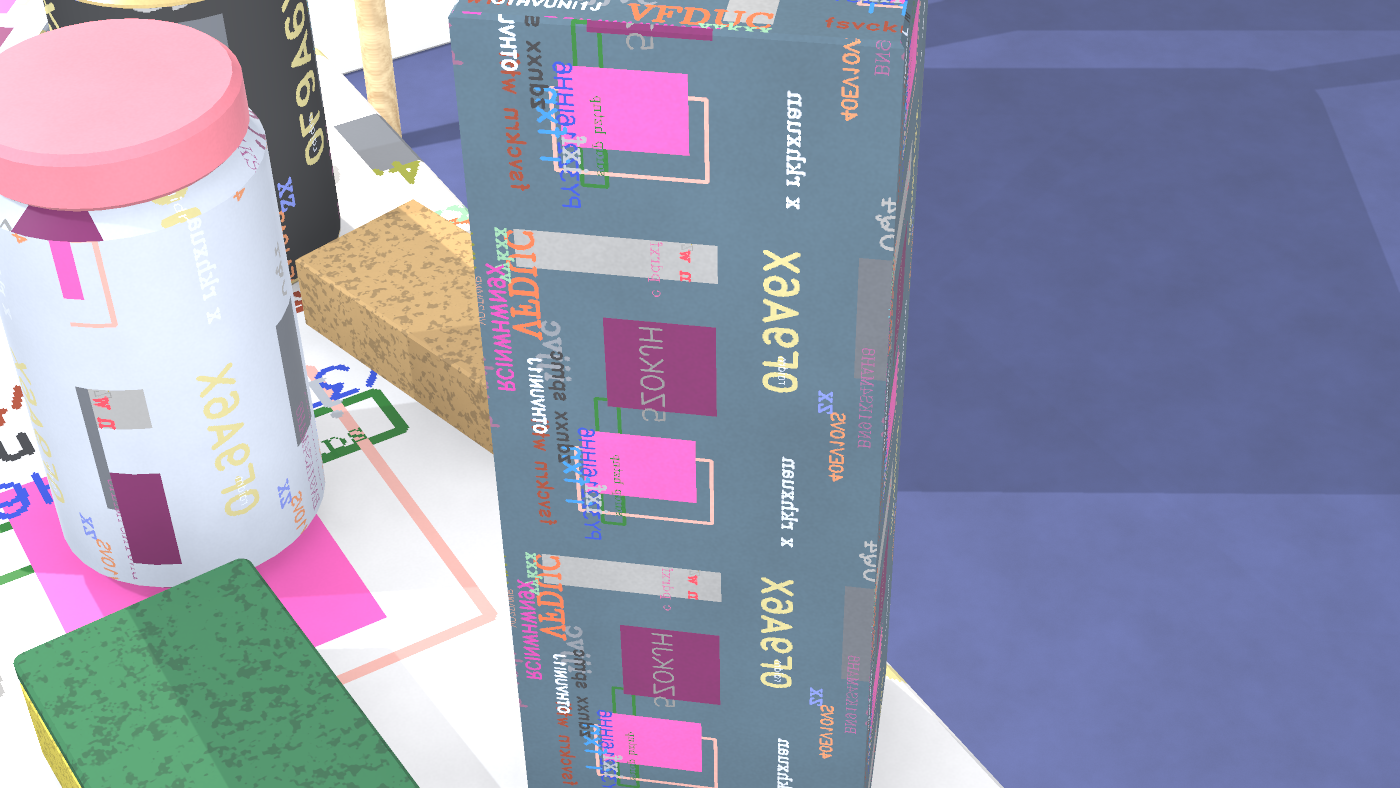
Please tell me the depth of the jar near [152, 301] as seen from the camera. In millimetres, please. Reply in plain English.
In this image, the depth of the jar near [152, 301] is roughly 469 mm.
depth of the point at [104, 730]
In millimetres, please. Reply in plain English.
The point at [104, 730] sits 451 mm from the camera.
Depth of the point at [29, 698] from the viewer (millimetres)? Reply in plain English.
From where the picture was taken, the point at [29, 698] is about 469 mm away.
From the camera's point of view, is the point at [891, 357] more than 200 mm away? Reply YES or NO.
YES
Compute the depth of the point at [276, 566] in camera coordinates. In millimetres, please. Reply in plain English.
The point at [276, 566] is at a depth of 539 mm.
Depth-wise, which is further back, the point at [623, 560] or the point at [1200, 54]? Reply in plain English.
Given the point at [623, 560] and the point at [1200, 54], the farther one from the lens is the point at [1200, 54].
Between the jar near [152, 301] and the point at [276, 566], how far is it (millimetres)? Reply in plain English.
The distance from the point at [276, 566] to the jar near [152, 301] is 97 mm.
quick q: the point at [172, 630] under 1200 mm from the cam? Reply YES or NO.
YES
